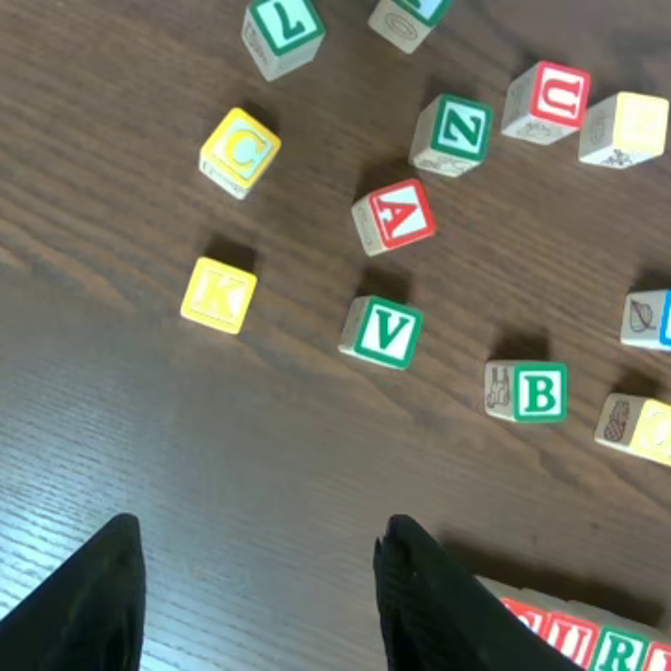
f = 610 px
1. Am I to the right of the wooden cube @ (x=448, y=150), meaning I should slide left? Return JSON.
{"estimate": false}
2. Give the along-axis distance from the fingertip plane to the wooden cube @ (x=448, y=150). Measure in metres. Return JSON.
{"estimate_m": 0.246}
